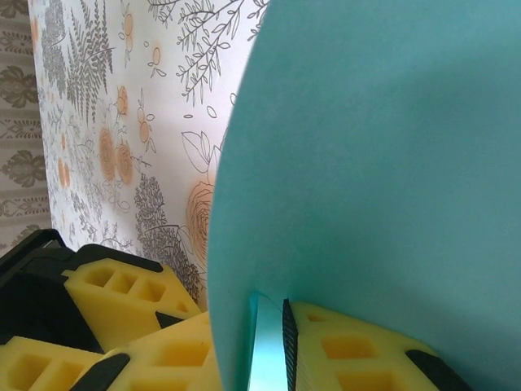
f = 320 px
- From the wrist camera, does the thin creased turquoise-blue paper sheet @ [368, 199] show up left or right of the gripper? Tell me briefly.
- Relative to the gripper, the thin creased turquoise-blue paper sheet @ [368, 199] is on the right.
